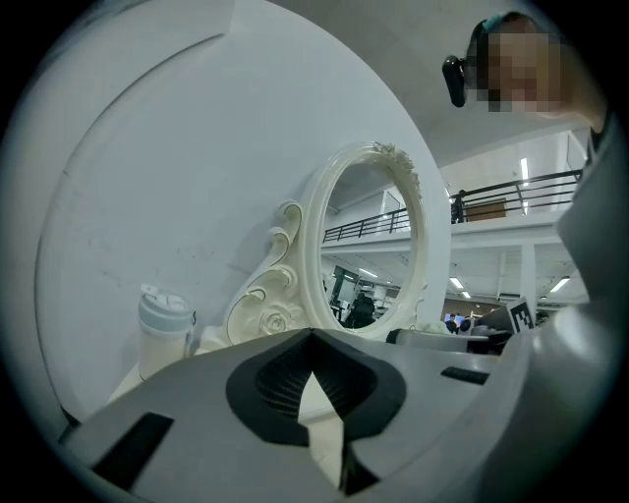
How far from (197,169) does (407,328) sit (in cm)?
81.1

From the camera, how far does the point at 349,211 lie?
43.4 centimetres

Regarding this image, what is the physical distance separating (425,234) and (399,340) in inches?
22.70

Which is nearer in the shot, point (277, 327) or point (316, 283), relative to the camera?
point (277, 327)

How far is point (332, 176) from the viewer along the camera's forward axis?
0.331m

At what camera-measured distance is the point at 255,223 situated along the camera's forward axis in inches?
12.30

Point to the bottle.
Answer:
[164,332]

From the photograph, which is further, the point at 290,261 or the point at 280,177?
the point at 280,177

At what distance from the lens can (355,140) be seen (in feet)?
1.530

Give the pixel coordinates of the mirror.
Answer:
(373,255)

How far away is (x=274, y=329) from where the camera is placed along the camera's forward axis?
0.810ft

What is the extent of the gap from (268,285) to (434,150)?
17.948 feet

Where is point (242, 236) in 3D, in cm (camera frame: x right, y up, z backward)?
(-15.6, 3.2, -29.9)

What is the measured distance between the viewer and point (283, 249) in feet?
0.919

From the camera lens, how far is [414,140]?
0.745 metres

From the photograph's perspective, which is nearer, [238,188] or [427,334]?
[427,334]

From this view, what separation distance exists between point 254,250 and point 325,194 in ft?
0.658

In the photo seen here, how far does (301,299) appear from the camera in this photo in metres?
0.295

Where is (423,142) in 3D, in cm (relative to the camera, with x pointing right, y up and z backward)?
(83.6, 83.6, -83.8)
